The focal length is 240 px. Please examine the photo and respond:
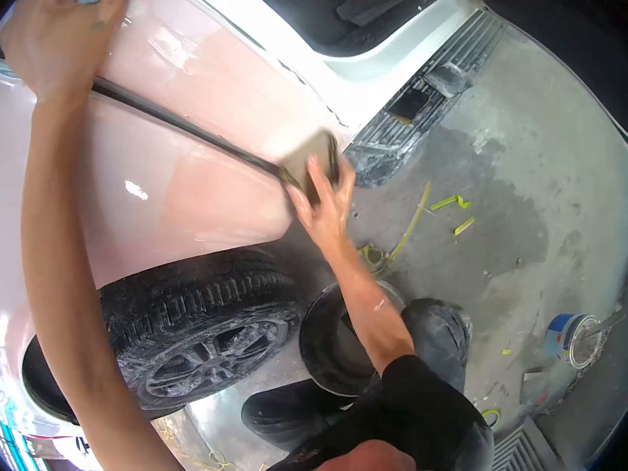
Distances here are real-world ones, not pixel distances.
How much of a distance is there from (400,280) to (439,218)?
0.265 m

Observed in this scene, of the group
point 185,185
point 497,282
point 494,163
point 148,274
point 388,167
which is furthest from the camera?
point 494,163

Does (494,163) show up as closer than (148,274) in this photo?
No

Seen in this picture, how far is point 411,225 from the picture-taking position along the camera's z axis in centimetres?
82.7

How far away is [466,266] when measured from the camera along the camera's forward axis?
0.704 meters

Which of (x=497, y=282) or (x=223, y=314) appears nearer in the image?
(x=223, y=314)

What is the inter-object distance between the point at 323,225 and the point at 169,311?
0.325 metres

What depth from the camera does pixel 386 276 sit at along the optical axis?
2.680 feet

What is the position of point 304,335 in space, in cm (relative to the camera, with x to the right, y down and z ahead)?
(-2.3, 25.9, 58.8)

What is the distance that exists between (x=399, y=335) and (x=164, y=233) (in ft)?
1.252

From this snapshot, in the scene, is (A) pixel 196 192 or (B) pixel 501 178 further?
(B) pixel 501 178

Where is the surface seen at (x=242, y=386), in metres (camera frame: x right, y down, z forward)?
(-0.344, 0.752, 0.986)

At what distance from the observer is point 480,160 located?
745mm

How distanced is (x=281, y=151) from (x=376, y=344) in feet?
1.099

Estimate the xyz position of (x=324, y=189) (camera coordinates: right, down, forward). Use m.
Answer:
(0.015, -0.064, 0.328)

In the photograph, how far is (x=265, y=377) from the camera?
927mm

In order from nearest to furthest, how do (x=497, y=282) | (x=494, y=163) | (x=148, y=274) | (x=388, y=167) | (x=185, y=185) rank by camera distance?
(x=185, y=185) → (x=148, y=274) → (x=388, y=167) → (x=497, y=282) → (x=494, y=163)

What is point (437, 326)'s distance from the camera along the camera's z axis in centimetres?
38.1

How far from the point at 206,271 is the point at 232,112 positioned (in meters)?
0.347

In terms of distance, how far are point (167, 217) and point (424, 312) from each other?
0.436m

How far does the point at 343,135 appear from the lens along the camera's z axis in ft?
1.282

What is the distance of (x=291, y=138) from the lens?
288 millimetres

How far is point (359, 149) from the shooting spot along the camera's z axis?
1.808ft
